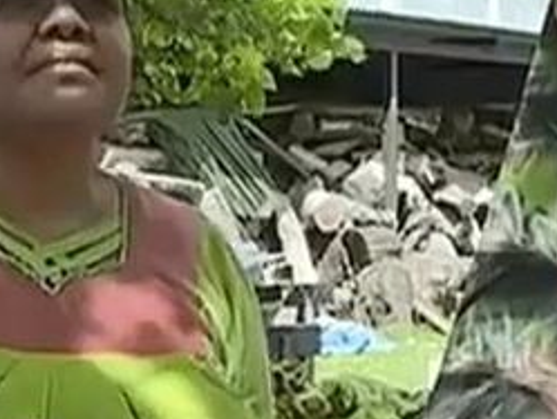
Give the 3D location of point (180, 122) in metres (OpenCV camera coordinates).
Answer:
(-0.63, -0.55, 11.57)

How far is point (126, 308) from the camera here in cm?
173

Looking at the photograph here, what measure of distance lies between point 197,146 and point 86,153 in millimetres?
10351

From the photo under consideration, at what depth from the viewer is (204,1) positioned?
4.54 meters

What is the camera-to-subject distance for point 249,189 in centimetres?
1230

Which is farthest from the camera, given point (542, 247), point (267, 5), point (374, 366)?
point (374, 366)

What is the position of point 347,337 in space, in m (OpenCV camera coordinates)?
(0.33, 0.60, 8.49)

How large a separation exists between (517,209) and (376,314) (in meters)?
9.88

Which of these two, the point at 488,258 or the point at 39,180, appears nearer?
the point at 39,180

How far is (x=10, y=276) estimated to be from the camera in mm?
1682

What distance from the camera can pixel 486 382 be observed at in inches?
86.9

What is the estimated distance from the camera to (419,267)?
12334 millimetres

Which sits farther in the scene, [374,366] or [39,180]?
[374,366]

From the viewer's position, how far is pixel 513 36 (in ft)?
44.3

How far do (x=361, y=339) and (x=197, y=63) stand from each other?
4.02 metres

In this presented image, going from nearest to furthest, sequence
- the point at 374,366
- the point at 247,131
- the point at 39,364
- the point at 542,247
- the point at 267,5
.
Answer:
1. the point at 39,364
2. the point at 542,247
3. the point at 267,5
4. the point at 374,366
5. the point at 247,131

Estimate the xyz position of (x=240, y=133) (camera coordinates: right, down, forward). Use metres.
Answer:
(-0.26, -0.53, 12.64)

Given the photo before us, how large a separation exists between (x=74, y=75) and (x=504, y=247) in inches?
29.5

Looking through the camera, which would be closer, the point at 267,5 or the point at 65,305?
the point at 65,305

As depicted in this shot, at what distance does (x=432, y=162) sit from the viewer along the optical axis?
13991mm

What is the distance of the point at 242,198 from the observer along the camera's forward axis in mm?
12183

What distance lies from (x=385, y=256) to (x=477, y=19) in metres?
2.06

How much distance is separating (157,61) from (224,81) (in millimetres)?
248
